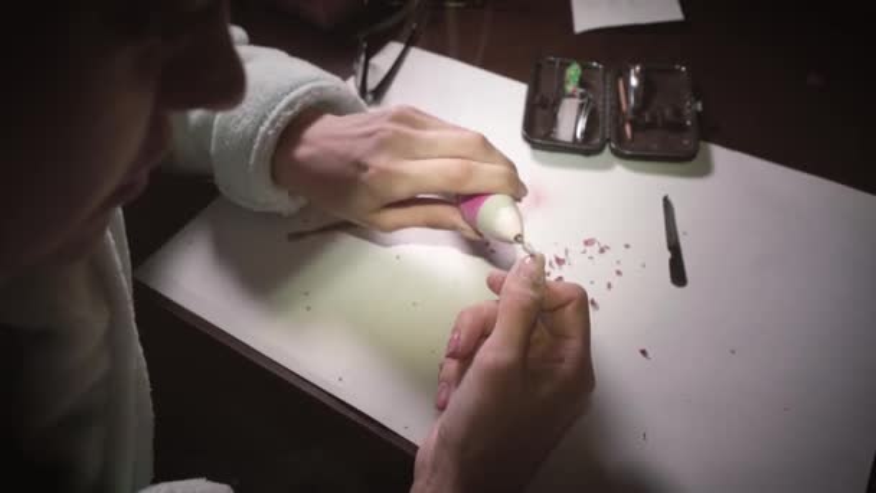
How far off is point x=202, y=271 from the manicure tool case at pixel x=613, y=110? Answer in a sentence. Measured in 3D, the distance from the manicure tool case at pixel x=613, y=110 to point x=202, y=271 is 334 mm.
camera to the manicure tool case at pixel x=613, y=110 distance pls
Answer in a sentence. The estimated depth of the manicure tool case at pixel x=613, y=110 from the camera is 586 mm.
Point x=608, y=35 is how far from point x=352, y=329? Answer in a sentence. Measured in 3D, the distance from point x=352, y=329 to point x=608, y=35 is 365 mm.
Give the range difference of point x=608, y=35 relative to point x=352, y=329. Answer in a sentence. The front-to-back separation from point x=352, y=329 back to point x=608, y=35 is 174 mm.
Which is nearer to us in this shot, point x=813, y=84 or point x=202, y=271? Answer in a sentence. Checking point x=813, y=84 against point x=202, y=271, the one with less depth is point x=202, y=271.
